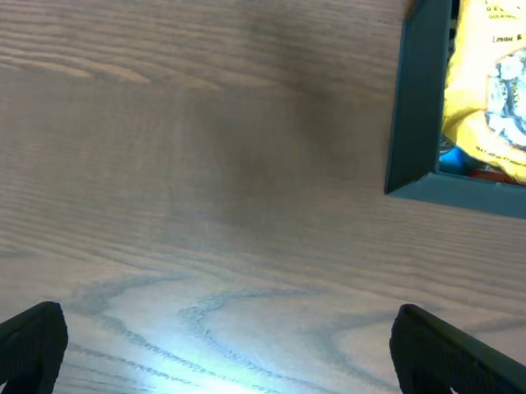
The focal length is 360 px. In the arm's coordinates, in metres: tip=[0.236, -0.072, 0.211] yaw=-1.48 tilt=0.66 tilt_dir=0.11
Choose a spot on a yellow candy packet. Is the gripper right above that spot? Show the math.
Yellow candy packet: pixel (509, 77)
Where the gripper would land: (227, 287)
Error right in the picture ~ 0.208 m
Error up in the picture ~ 0.157 m
Picture right, in the arm's axes = (cos(yaw), sin(yaw)) = (cos(-1.48), sin(-1.48)) = (0.091, -0.996)
Picture up, in the arm's axes = (-sin(yaw), cos(yaw)) = (0.996, 0.091)
Move = error right * picture right + error up * picture up = 0.208 * (0.091, -0.996) + 0.157 * (0.996, 0.091) = (0.175, -0.193) m
New position = tip + move = (0.236, -0.072) + (0.175, -0.193) = (0.411, -0.265) m
Distance to move = sqrt(0.175**2 + (-0.193)**2) = 0.261 m
Lined up (within 0.02 m)? 0.261 >= 0.02, so no
